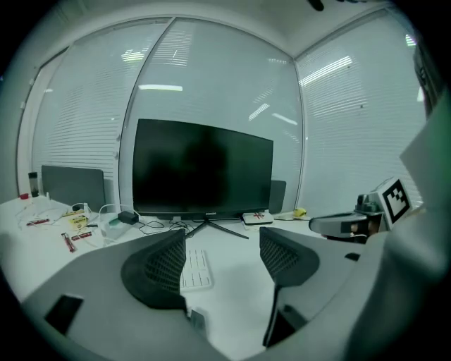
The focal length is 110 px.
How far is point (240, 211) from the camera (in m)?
0.48
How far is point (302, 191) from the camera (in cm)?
79.8
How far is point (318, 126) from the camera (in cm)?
63.8
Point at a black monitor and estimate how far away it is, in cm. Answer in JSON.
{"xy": [193, 170], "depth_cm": 38.7}
